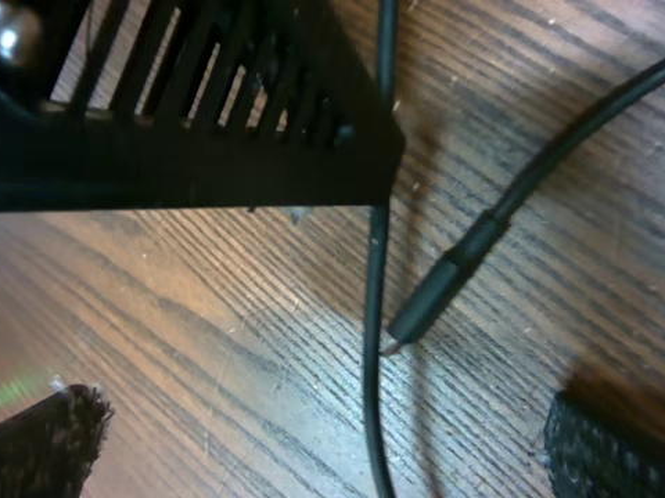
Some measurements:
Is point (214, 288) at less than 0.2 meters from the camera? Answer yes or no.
Yes.
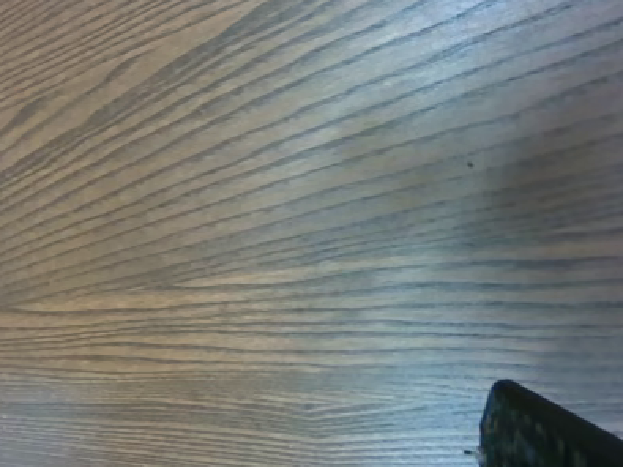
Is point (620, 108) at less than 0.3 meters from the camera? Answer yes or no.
Yes.
